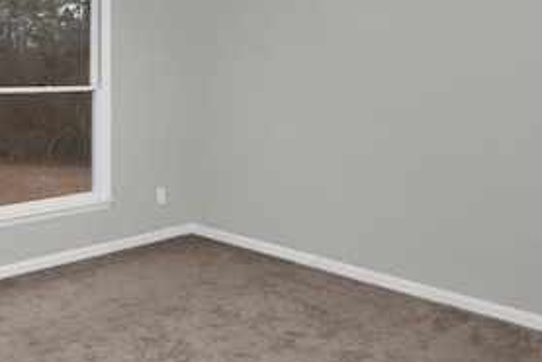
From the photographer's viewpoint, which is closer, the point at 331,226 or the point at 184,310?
the point at 184,310

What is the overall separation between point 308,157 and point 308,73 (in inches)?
23.4

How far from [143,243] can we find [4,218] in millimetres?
1253

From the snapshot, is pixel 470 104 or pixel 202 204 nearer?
pixel 470 104

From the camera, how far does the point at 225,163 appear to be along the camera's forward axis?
5232 millimetres

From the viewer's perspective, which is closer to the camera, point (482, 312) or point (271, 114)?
point (482, 312)

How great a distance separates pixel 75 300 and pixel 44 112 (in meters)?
1.39

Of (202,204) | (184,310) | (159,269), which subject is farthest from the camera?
(202,204)

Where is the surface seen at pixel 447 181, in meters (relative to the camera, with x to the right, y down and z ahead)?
(1.01, -0.02, 4.11)

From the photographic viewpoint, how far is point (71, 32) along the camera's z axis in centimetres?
453

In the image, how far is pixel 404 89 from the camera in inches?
165

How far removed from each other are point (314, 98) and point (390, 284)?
1297mm

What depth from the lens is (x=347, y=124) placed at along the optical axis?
448 centimetres

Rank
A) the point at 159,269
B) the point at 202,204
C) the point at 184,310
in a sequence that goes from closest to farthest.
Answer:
the point at 184,310 < the point at 159,269 < the point at 202,204

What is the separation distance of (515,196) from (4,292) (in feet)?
9.81

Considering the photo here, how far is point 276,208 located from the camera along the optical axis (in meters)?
4.96

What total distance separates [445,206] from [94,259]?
2375mm

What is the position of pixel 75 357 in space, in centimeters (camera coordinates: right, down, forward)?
(-94, 83, 312)

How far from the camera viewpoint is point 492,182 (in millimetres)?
3940

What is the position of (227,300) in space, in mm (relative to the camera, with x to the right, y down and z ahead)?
(-274, 700, 4026)

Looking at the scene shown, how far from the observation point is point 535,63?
12.1 feet

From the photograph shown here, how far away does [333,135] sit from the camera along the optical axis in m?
4.56

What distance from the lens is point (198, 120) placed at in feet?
17.6
